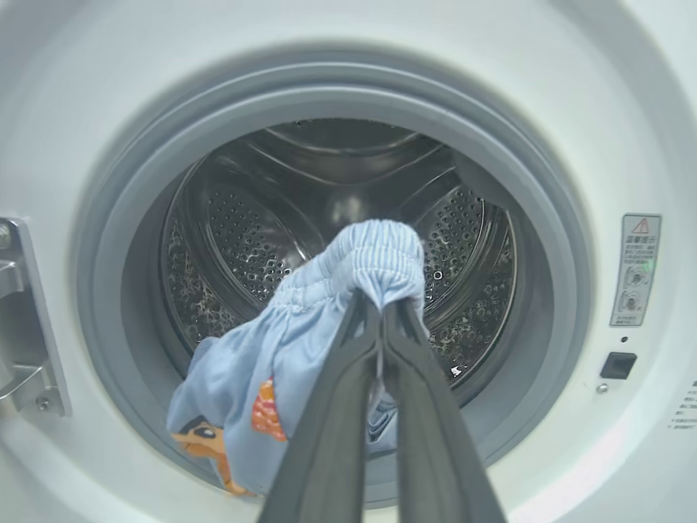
(1) So how far away from us is the point at x=666, y=321 in this picture? No need to be exact.
Solution: 22 centimeters
(2) What's the camera depth reading for the point at x=94, y=30? No need to be exact.
Solution: 16 centimeters
(3) For this image, determine the depth of the point at x=282, y=86. No need to be exact.
Solution: 17 centimeters
(4) Please tell me whether the point at x=254, y=210 or the point at x=666, y=69 is farther from the camera.
Solution: the point at x=254, y=210
(5) Compute the depth of the point at x=368, y=99 in camera coordinates. No need to be exact.
Solution: 17 centimeters
